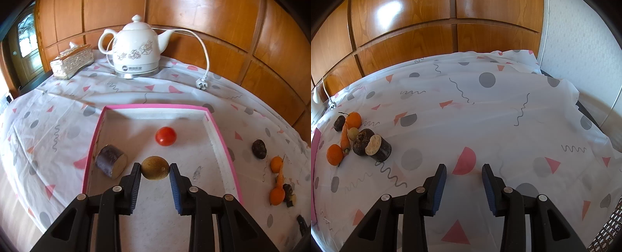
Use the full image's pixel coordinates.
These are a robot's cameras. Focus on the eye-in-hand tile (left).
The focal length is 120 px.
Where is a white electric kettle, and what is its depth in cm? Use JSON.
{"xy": [135, 51], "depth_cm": 24.9}
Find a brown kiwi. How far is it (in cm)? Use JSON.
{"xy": [154, 168], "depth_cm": 10.4}
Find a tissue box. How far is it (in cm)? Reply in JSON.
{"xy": [71, 62], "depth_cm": 29.7}
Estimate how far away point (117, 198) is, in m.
0.066
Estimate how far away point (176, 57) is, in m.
0.358
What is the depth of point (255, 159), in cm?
17.8
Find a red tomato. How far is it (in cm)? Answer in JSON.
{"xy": [166, 136], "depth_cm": 16.2}
